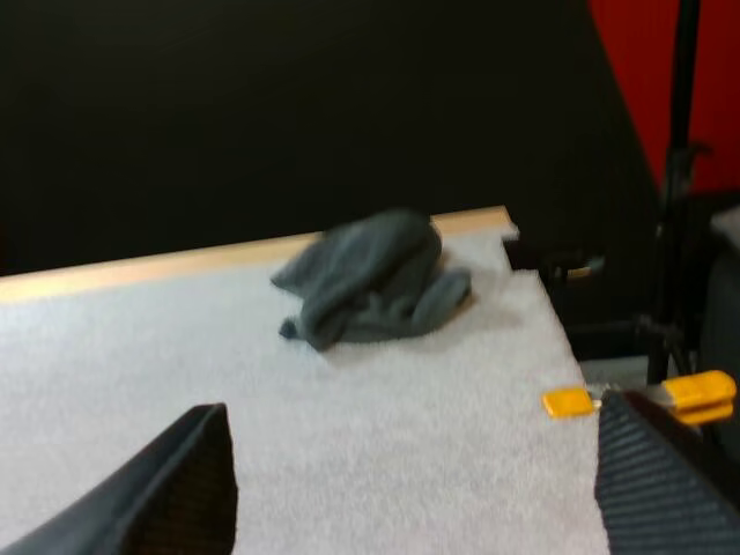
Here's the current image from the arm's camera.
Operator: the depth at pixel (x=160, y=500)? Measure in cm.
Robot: 8 centimetres.
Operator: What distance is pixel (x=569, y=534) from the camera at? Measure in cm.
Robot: 45 centimetres.
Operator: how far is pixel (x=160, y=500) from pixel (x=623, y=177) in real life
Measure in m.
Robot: 1.25 metres.
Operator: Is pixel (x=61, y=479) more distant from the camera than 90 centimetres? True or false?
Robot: False.
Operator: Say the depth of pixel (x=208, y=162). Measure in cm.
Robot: 120 centimetres.
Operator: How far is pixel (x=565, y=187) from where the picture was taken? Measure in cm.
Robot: 123 centimetres.
